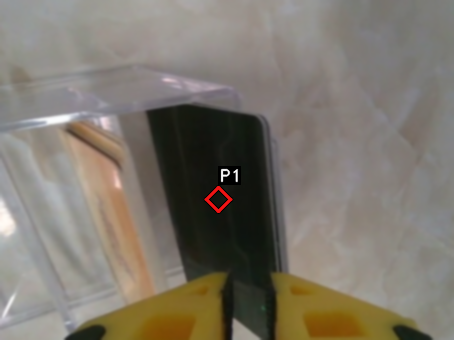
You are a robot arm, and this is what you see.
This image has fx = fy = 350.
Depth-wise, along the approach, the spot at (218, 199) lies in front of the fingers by 2.9 centimetres.
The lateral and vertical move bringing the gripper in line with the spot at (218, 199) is 1.1 centimetres to the left and 1.0 centimetres up.
